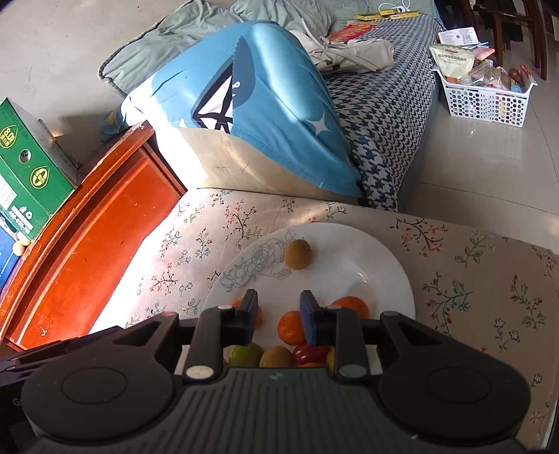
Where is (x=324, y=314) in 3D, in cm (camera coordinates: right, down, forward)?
(1.9, 3.2, 9.9)

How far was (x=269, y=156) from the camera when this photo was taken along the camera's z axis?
276mm

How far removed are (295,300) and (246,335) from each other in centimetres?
15.1

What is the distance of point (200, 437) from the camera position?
0.117 ft

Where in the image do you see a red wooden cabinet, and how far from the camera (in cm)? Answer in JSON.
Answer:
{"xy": [87, 244], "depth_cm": 34.8}

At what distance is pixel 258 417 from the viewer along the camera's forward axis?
42mm

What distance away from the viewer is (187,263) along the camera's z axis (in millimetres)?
347

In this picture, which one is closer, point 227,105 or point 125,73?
point 227,105

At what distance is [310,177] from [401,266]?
0.457ft

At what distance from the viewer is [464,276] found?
17.9 cm

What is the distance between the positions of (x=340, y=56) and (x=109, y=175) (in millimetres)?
438

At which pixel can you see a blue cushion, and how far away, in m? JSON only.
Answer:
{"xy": [251, 115], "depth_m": 0.248}

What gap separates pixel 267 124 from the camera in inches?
9.76

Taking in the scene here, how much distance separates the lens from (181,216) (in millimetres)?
425

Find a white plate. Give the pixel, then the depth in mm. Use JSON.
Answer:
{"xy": [391, 265], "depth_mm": 206}

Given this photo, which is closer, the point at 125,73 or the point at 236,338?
the point at 236,338

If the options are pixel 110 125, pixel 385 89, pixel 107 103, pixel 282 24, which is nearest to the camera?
pixel 385 89

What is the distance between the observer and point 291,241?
259 millimetres

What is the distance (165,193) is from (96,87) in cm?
49.9

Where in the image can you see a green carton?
(27, 168)

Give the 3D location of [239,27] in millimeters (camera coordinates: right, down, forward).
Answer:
(-35, -199, 189)
